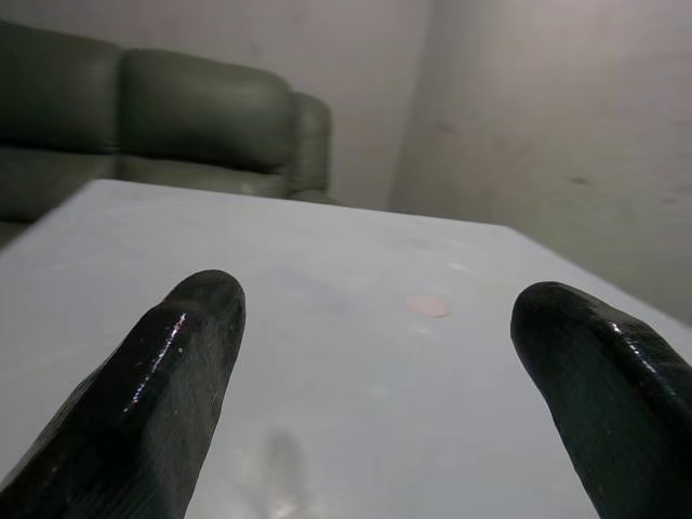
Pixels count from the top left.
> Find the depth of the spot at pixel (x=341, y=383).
Roughly 0.30m.
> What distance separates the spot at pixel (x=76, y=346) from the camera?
Roughly 0.28m.
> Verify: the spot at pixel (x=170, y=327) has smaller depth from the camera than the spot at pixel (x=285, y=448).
Yes.
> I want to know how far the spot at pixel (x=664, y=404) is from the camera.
Roughly 0.06m.
